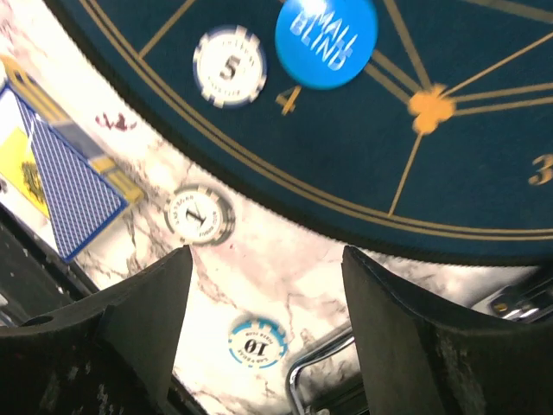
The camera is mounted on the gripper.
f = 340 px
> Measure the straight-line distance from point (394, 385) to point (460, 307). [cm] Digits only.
2.4
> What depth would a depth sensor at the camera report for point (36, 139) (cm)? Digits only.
18.8
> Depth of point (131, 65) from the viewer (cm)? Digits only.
18.5
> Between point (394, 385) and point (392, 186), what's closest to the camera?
point (394, 385)
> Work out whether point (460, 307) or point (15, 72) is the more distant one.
point (15, 72)
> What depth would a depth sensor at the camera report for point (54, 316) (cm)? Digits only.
7.8
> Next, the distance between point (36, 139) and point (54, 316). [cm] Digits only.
15.3
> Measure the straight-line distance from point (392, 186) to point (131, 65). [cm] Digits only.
16.2
